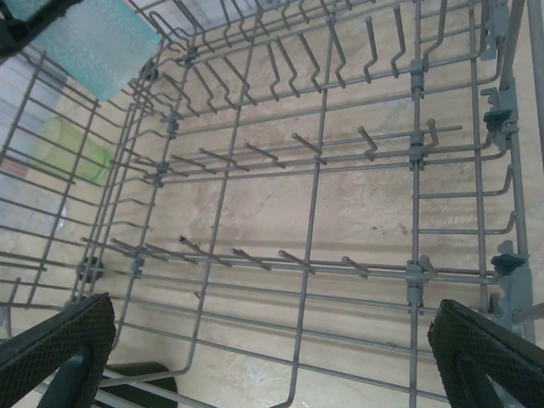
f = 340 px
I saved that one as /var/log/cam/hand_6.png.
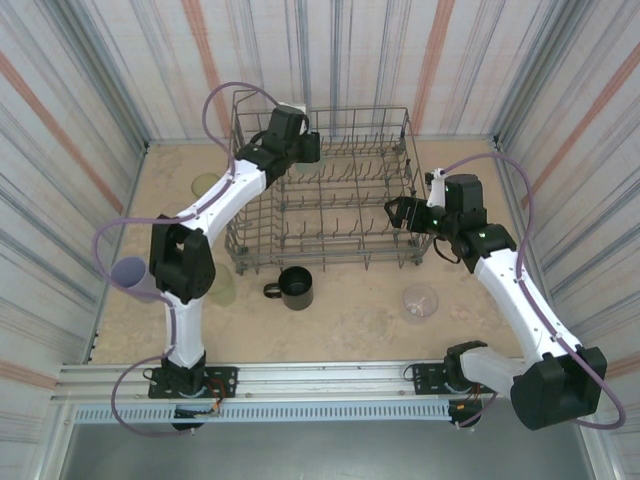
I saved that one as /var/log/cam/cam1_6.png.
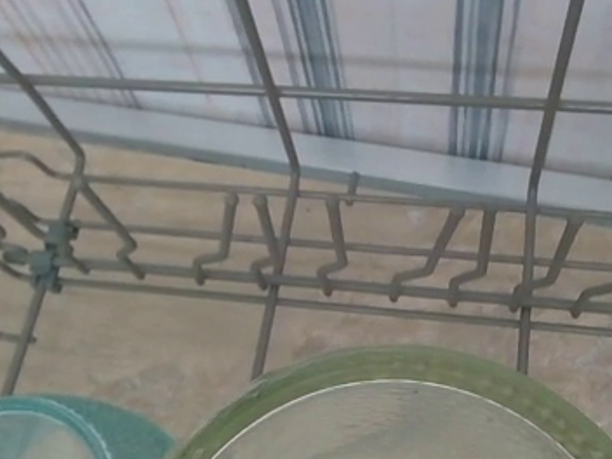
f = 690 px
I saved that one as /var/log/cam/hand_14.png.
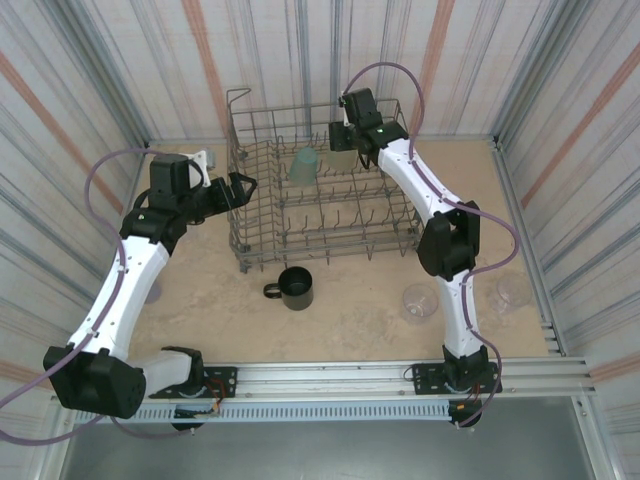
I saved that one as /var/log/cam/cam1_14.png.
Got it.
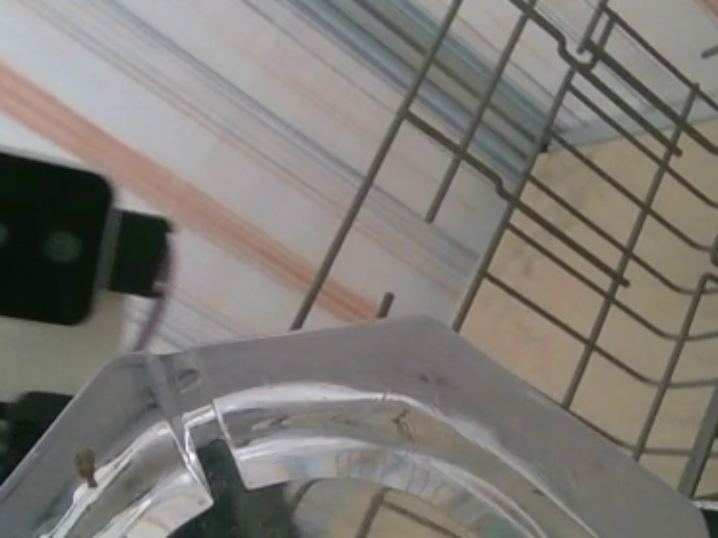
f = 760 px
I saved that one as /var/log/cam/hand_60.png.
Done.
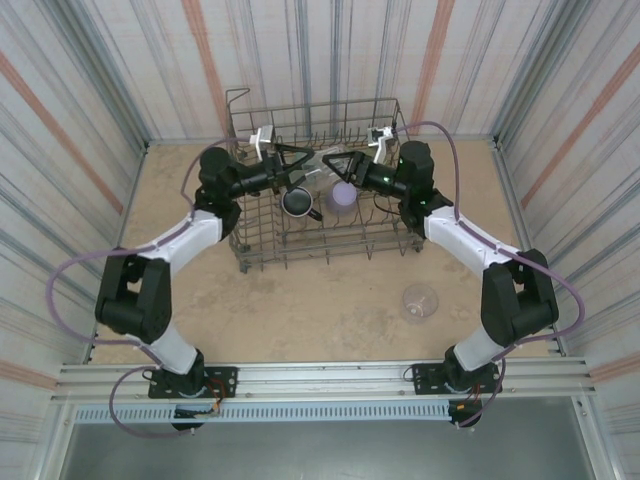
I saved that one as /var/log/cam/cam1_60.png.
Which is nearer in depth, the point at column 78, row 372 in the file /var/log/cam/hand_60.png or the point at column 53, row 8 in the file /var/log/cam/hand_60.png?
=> The point at column 78, row 372 in the file /var/log/cam/hand_60.png.
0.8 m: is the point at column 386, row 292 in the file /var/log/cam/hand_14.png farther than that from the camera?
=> No.
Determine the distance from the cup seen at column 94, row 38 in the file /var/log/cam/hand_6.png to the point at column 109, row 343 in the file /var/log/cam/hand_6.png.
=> 0.233 m.
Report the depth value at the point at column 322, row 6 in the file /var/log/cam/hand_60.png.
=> 0.749 m.
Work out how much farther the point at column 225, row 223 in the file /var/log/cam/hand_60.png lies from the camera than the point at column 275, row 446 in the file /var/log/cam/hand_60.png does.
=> 0.650 m.
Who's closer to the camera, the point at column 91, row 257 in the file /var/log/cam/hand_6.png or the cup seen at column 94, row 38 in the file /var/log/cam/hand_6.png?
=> The cup seen at column 94, row 38 in the file /var/log/cam/hand_6.png.
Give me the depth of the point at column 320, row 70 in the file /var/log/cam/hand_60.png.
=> 0.758 m.
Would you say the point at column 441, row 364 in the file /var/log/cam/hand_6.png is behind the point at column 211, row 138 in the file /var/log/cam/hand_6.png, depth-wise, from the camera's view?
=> No.
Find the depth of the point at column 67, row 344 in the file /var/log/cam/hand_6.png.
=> 0.077 m.
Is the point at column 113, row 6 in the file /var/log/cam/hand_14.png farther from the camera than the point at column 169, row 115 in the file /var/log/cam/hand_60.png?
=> No.
